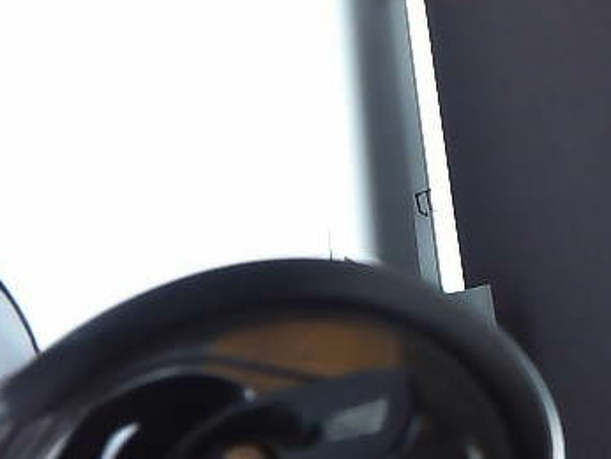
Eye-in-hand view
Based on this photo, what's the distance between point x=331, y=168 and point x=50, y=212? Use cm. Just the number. 22.6
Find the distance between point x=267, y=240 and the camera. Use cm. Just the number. 40.2
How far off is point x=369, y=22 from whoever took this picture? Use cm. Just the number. 61.7
